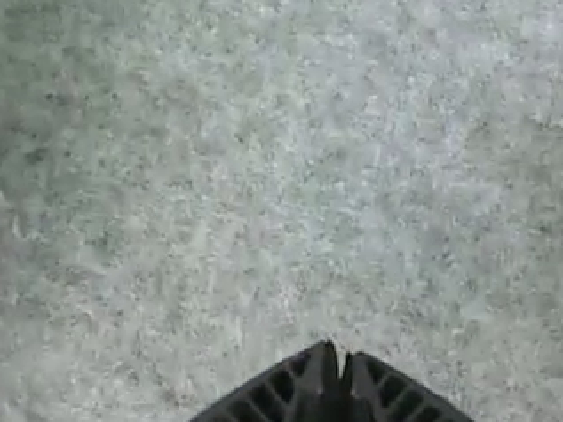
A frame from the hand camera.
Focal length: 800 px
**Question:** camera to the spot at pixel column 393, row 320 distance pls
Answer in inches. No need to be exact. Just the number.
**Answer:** 9

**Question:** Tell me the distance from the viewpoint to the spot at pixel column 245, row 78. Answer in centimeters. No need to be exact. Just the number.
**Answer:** 23

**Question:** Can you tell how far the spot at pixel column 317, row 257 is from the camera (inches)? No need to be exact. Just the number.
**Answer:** 9

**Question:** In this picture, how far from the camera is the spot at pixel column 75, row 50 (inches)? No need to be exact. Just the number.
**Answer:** 9

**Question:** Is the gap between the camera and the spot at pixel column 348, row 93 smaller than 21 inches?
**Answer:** yes

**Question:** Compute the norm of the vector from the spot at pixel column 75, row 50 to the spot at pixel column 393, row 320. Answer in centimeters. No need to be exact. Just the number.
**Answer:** 11

